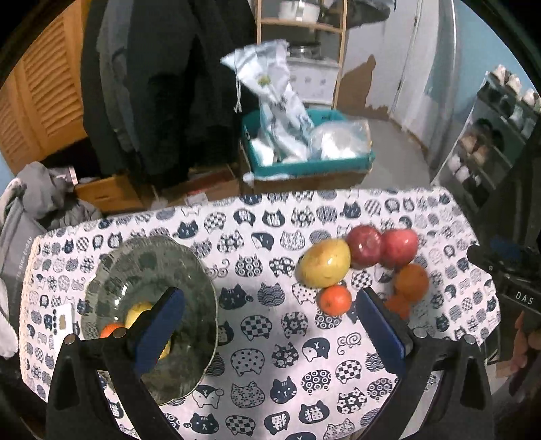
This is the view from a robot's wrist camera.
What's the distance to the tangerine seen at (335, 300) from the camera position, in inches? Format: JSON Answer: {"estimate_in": 10.0}
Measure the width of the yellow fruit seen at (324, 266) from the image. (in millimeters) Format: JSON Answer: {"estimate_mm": 69}
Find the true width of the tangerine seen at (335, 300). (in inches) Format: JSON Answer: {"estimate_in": 1.8}
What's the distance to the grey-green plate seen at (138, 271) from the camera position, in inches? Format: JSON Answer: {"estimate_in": 11.9}
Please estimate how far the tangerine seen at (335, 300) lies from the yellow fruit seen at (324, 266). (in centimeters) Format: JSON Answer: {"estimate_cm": 5.0}
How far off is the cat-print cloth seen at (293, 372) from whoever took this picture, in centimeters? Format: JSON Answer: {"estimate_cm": 22.1}
